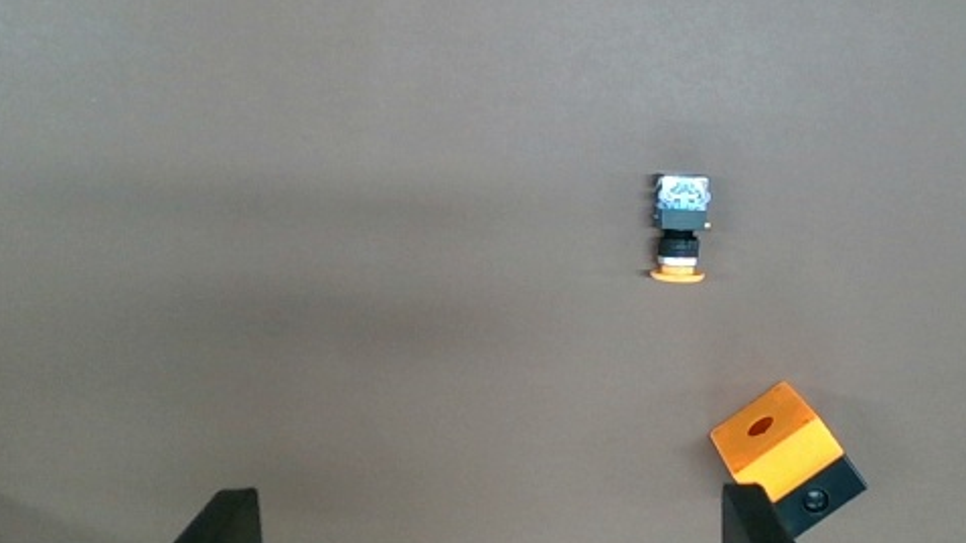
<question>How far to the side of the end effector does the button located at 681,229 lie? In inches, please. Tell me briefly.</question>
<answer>About 4 inches right.</answer>
